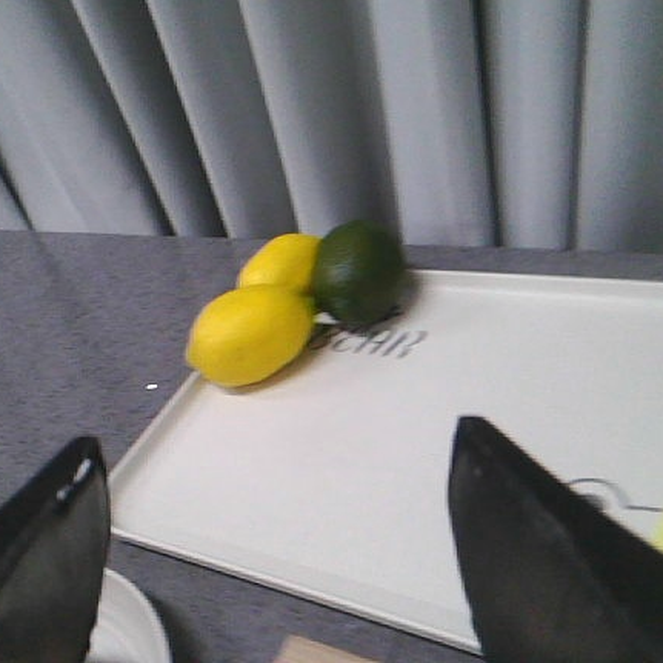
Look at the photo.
Tell me the sideways distance I'd have to cover to line up with the plate seen at (x=128, y=633). 72 mm left
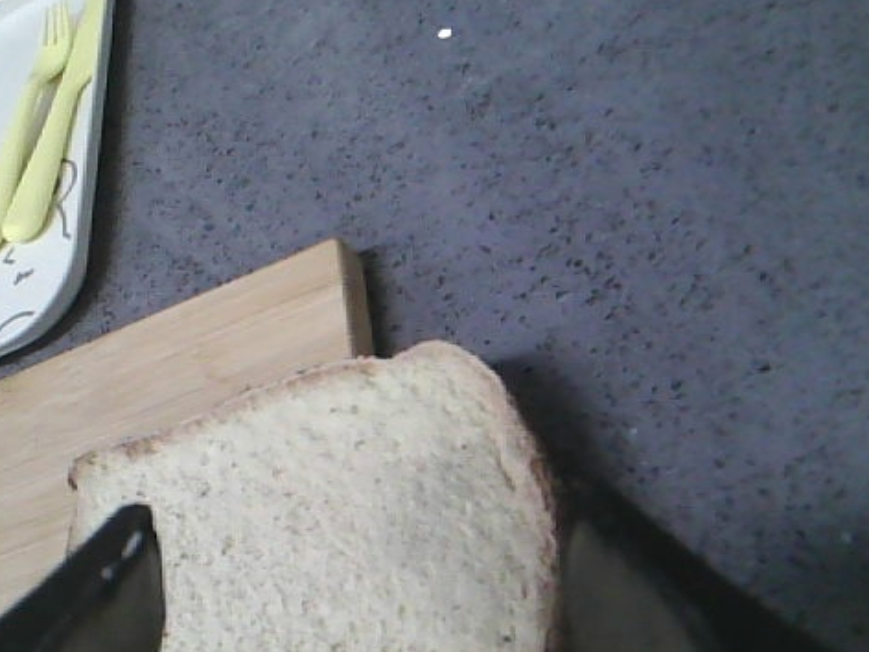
Tell me the sideways distance I'd have to cover to line up with the bread seen at (x=354, y=518). 3 mm left
